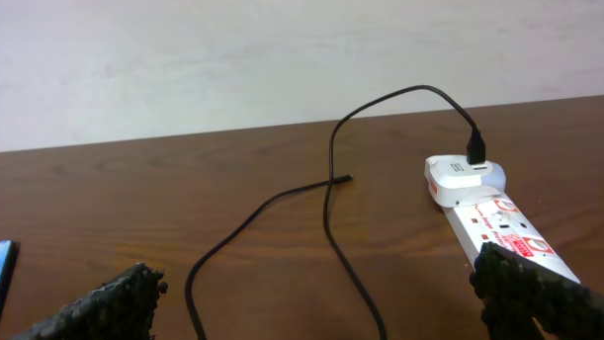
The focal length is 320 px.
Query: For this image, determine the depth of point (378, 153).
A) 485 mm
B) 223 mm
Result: A
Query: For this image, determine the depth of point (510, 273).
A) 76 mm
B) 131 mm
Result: A
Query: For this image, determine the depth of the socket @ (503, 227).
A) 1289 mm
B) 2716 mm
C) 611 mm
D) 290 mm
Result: D
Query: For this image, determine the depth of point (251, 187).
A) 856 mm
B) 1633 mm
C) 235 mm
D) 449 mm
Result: D
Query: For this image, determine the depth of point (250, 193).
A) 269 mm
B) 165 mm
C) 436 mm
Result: C
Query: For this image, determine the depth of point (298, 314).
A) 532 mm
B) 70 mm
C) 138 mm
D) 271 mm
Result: D
